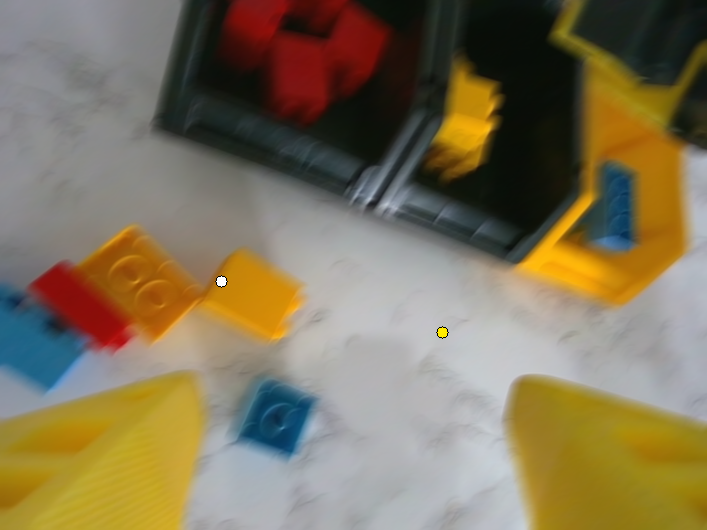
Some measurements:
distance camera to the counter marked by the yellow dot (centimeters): 30.0
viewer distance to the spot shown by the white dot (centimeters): 20.6
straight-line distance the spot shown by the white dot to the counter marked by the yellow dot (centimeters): 16.1
